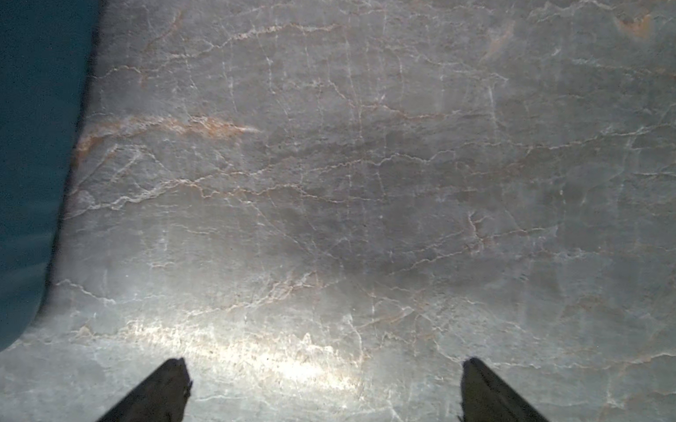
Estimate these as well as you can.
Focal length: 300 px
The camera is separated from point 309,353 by 0.168 metres.
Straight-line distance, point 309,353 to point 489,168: 0.140 metres.
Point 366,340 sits 0.170 metres from the camera.
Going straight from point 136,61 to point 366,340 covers 0.196 metres.
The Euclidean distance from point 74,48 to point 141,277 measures 0.114 metres.
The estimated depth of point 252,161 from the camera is 0.164 metres.
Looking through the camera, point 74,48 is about 0.138 metres away.
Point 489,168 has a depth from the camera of 0.173 metres.
